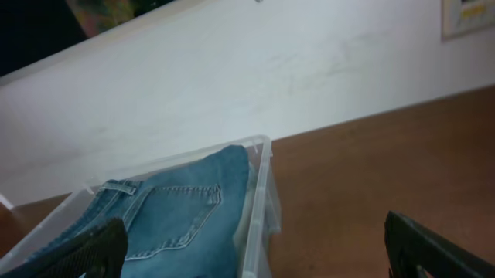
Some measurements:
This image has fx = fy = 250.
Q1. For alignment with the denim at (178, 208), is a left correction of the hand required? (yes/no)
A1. Yes

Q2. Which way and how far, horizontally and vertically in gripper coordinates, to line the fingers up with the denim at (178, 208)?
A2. 9.9 cm to the left, then 17.3 cm down

